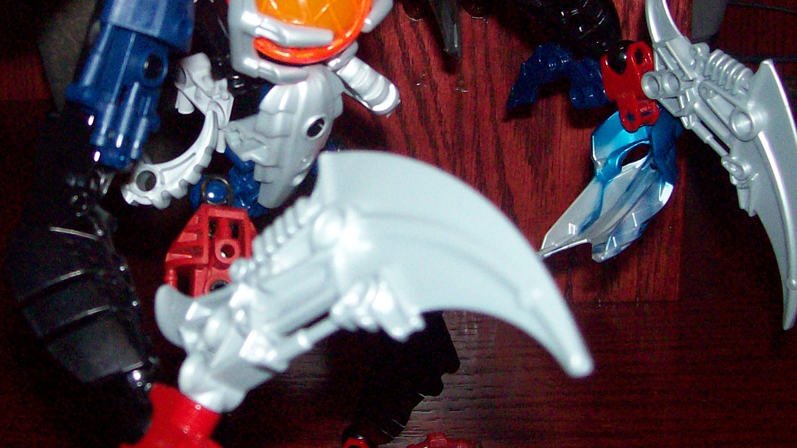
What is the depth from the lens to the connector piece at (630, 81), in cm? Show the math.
Edges: (629, 45), (638, 129)
Physical span parallel to the image plane ≈ 2.2 cm
Apparent span = √((638 − 629)² + (129 − 45)²) = 84 px
Focal length ≈ 1370 px
Distance = focal length × physical span / apparent span = 1370 × 2.2 / 84 = 35.9 cm
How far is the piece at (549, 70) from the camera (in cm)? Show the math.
Edges: (507, 102), (610, 101)
Physical span parallel to the image plane ≈ 2.8 cm
Apparent span = √((610 − 507)² + (102 − 101)²) = 103 px
Distance = focal length × physical span / apparent span = 1370 × 2.8 / 103 = 37.2 cm
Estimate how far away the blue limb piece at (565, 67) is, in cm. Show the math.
Edges: (507, 101), (610, 100)
Physical span parallel to the image plane ≈ 2.8 cm
Apparent span = √((610 − 507)² + (101 − 100)²) = 103 px
Distance = focal length × physical span / apparent span = 1370 × 2.8 / 103 = 37.2 cm
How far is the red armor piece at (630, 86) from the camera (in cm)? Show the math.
Edges: (627, 46), (638, 128)
Physical span parallel to the image plane ≈ 2.2 cm
Apparent span = √((638 − 627)² + (128 − 46)²) = 83 px
Distance = focal length × physical span / apparent span = 1370 × 2.2 / 83 = 36.3 cm
